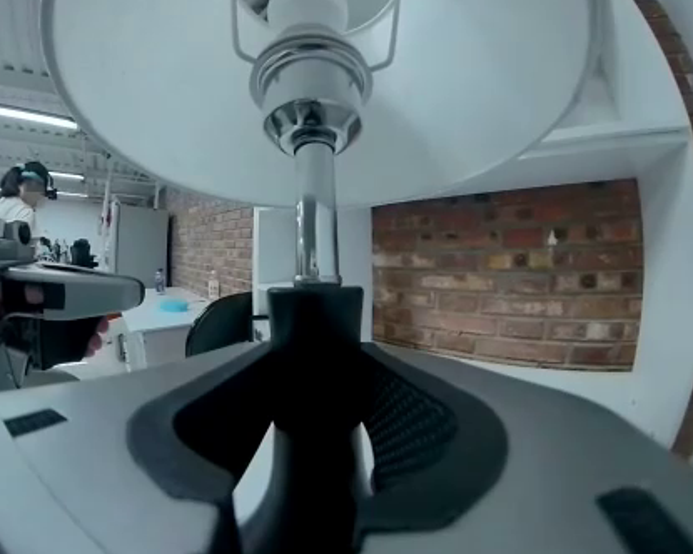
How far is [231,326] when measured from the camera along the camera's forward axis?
75.4 centimetres

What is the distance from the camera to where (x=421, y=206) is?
724 mm

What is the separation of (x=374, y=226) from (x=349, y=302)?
0.760 metres

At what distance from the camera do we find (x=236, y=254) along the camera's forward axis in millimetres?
1397

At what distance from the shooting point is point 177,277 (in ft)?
6.936

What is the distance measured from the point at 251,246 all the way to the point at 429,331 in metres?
0.982

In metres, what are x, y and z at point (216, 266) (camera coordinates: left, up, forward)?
(0.869, 0.050, 1.570)

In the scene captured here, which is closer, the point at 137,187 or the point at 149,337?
the point at 149,337

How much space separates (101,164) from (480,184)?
572.7 centimetres

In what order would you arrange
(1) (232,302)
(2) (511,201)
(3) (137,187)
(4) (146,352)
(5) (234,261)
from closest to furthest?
(2) (511,201) < (1) (232,302) < (4) (146,352) < (5) (234,261) < (3) (137,187)

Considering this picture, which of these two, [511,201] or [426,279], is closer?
[511,201]

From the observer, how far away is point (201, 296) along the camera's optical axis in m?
1.740

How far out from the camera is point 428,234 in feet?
2.377

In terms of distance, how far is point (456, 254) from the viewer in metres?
0.685

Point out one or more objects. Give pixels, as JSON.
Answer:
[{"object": "table lamp", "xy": [303, 19]}]

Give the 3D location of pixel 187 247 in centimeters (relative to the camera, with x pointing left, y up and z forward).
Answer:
(135.7, 20.9, 191.9)

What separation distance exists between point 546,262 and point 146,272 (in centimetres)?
277.9

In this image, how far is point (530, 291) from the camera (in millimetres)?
583
